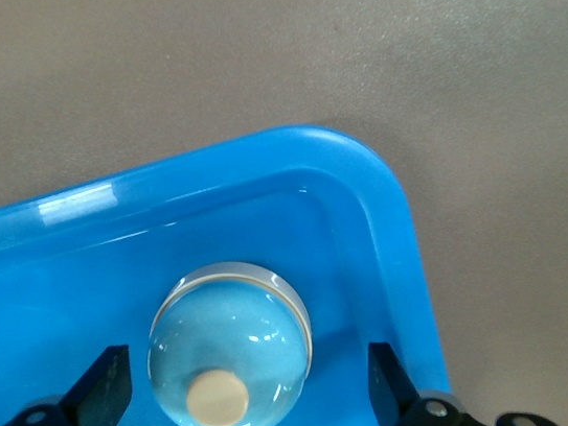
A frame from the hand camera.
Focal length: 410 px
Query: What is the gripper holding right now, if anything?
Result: Nothing
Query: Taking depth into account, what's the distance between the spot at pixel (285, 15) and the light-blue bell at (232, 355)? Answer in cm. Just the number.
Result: 12.1
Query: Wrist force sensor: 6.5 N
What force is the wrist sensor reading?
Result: The wrist force sensor reads 6.5 N.
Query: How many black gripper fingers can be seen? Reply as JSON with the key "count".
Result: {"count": 2}
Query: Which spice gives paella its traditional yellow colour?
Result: Saffron
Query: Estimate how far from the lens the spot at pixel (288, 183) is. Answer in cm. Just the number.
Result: 13.9
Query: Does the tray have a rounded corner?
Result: Yes, the corner of the tray in view is rounded.
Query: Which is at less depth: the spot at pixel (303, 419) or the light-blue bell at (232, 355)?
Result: light-blue bell at (232, 355)
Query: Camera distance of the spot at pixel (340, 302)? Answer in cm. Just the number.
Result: 16.2
